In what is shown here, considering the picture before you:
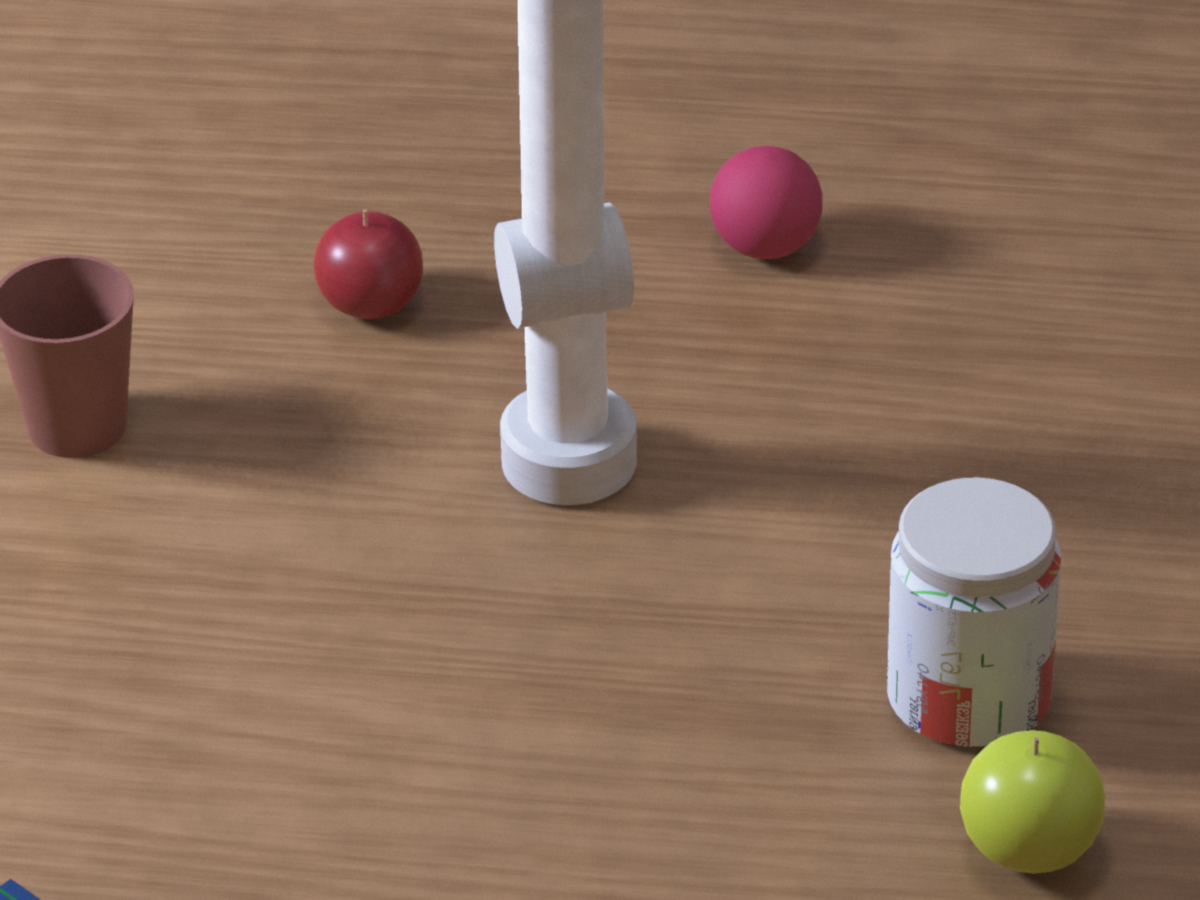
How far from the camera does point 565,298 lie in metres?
2.421

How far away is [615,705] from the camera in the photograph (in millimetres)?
2385

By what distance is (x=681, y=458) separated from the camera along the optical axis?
2538 mm

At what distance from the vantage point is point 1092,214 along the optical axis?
2.705 meters

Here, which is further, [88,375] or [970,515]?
[88,375]

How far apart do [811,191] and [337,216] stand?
290mm

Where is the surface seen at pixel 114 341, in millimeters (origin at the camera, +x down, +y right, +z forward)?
(-60, -268, 2500)

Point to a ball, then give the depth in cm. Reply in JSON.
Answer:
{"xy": [766, 202], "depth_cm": 263.1}

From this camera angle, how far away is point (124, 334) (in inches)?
98.71

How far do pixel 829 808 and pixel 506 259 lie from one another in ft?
1.146

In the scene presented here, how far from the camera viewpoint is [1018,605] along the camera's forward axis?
7.515 ft

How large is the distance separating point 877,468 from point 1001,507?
0.217m

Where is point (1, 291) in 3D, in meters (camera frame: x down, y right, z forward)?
(-0.088, -0.333, 2.520)

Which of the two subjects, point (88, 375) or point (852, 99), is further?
point (852, 99)

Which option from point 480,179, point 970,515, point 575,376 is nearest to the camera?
point 970,515

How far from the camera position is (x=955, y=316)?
2632 mm

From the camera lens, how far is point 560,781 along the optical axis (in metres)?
2.342

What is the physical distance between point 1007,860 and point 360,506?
1.491 ft
